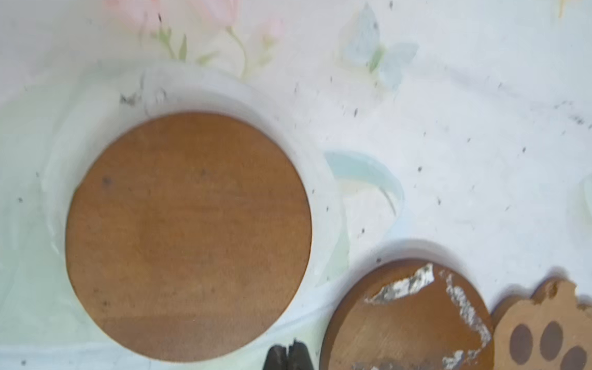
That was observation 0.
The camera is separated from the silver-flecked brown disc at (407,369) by 20 cm.
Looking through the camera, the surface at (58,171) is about 15 cm away.
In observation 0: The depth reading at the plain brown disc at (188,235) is 16 cm.
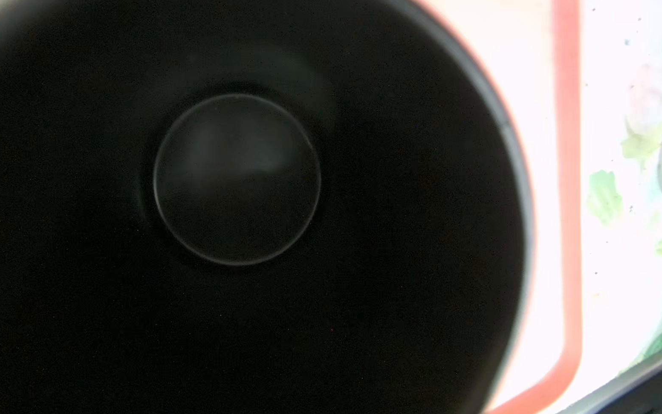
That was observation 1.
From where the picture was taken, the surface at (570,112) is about 17 cm away.
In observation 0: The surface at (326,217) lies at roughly 19 cm from the camera.
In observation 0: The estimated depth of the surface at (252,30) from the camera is 17 cm.
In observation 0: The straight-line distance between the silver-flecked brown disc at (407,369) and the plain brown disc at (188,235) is 14 cm.
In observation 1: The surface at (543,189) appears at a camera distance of 19 cm.
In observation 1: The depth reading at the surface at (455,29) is 14 cm.
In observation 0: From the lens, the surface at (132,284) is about 16 cm away.
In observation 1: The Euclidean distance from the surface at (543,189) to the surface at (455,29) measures 11 cm.
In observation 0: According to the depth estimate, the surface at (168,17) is 16 cm from the camera.
